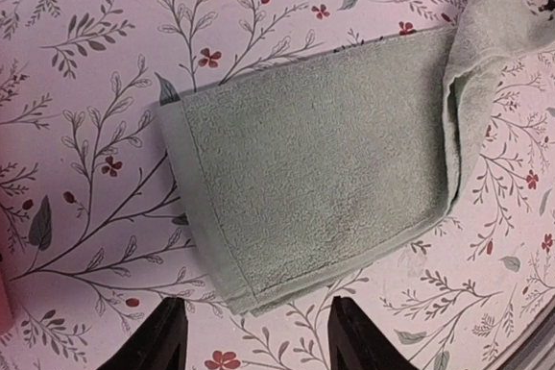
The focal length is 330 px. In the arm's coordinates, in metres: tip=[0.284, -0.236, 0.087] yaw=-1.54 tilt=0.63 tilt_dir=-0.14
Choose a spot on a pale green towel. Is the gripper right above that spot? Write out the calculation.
Pale green towel: pixel (314, 165)
Going straight down, the gripper lands at: (239, 265)
Gap right in the image: about 0.043 m
Gap up in the image: about 0.057 m
Image right, in the arm's axes = (cos(yaw), sin(yaw)) = (cos(-1.54), sin(-1.54)) = (0.031, -1.000)
Image up, in the arm's axes = (-sin(yaw), cos(yaw)) = (1.000, 0.031)
Move = gap right * image right + gap up * image up = 0.043 * (0.031, -1.000) + 0.057 * (1.000, 0.031) = (0.058, -0.041) m
New position = tip + move = (0.284, -0.236) + (0.058, -0.041) = (0.342, -0.277) m
Distance to move = sqrt(0.058^2 + (-0.041)^2) = 0.071 m
Lined up (within 0.02 m)? 0.071 >= 0.02, so no
